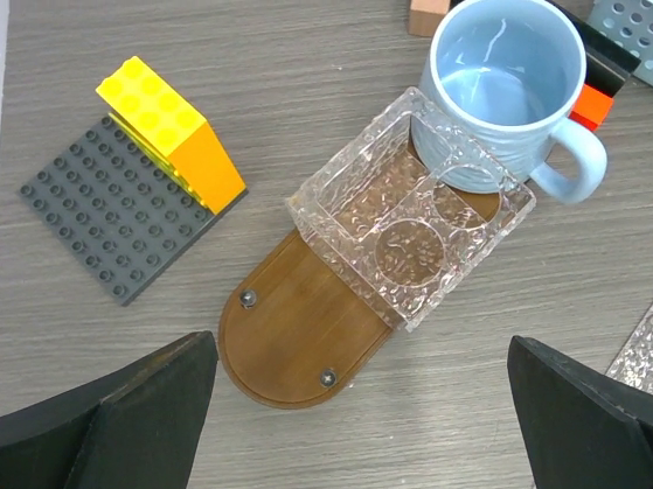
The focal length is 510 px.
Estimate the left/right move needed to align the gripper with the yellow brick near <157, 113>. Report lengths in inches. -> Left 4.7 inches
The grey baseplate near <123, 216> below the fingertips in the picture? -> No
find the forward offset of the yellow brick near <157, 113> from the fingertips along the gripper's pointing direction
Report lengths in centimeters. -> 18.0 centimeters
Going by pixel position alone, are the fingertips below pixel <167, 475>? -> No
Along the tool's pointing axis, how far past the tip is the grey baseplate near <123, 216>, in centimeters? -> 20.1 centimeters
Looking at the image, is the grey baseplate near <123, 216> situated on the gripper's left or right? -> Left
